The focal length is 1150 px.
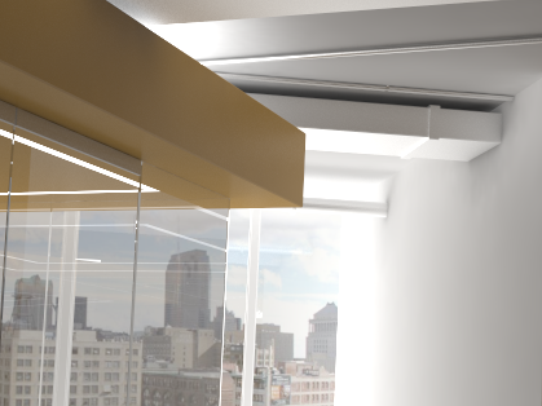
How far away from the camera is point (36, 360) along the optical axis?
733 centimetres

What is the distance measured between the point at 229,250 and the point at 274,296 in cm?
101

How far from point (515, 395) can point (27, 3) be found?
20.2 feet

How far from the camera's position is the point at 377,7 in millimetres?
7349

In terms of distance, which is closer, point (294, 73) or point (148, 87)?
point (148, 87)

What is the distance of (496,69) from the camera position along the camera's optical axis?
10.3 meters

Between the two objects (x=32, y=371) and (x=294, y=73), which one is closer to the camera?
(x=32, y=371)

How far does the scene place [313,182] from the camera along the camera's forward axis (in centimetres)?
1631

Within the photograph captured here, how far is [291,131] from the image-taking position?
411 inches

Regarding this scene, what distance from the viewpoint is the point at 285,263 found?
17.9 metres

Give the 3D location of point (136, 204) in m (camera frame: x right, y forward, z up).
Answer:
(-1.02, 8.67, -0.02)

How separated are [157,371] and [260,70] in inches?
125

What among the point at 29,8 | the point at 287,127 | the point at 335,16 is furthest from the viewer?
the point at 287,127

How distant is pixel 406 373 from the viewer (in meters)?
14.1

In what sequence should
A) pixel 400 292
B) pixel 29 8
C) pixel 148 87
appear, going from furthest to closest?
pixel 400 292
pixel 148 87
pixel 29 8

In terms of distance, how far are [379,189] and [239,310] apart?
10.4ft

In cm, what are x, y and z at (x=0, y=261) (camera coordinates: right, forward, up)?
(-166, 698, -36)

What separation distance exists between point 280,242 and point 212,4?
10720mm

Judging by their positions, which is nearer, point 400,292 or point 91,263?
point 91,263

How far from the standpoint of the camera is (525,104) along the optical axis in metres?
10.9

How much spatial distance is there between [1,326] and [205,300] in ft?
9.94

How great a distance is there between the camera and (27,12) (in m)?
6.42

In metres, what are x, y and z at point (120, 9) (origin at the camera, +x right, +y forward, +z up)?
(-0.99, 7.64, 1.27)
